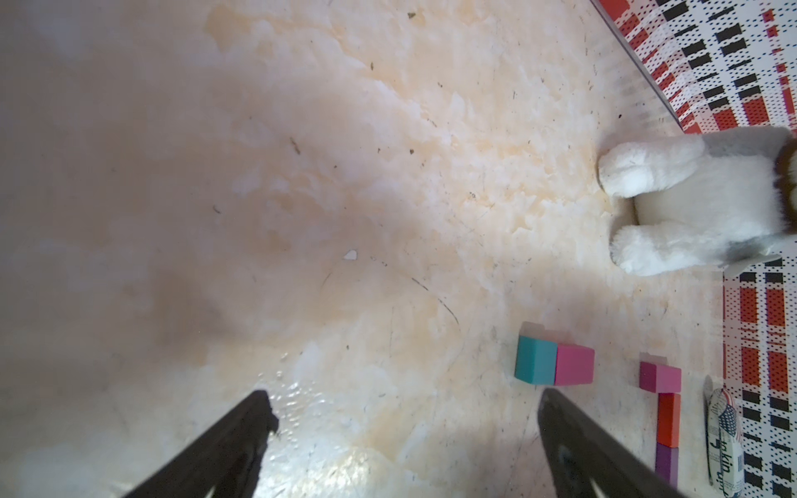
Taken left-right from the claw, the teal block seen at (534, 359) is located 10 centimeters right.
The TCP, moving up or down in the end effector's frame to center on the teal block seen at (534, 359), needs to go 7 centimeters down.
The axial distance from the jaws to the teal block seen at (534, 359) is 8 centimeters.
